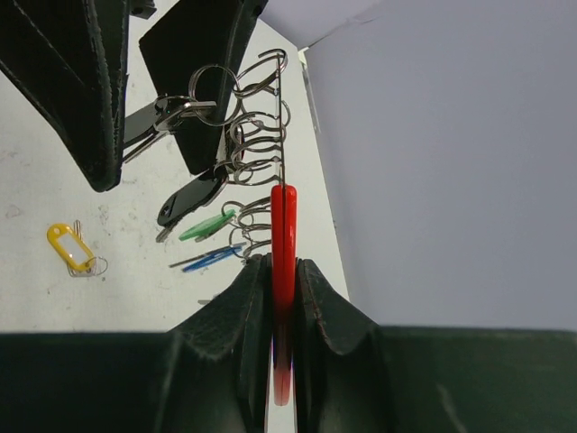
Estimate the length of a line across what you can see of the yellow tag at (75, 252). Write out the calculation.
True span: about 5.0 cm
Endpoints: (51, 226), (89, 268)
Span in pixels = sqrt((89 - 51)^2 + (268 - 226)^2) = 57 px
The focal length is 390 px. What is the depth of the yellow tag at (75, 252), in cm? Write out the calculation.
Distance from the camera = focal length * true span / span in pixels = 390 * 5.0 / 57 = 34.2 cm
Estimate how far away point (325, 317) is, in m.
0.09
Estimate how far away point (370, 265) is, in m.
0.78
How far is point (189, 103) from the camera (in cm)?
18.0
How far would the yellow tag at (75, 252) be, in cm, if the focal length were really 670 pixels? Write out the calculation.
Distance from the camera = focal length * true span / span in pixels = 670 * 5.0 / 57 = 58.8 cm
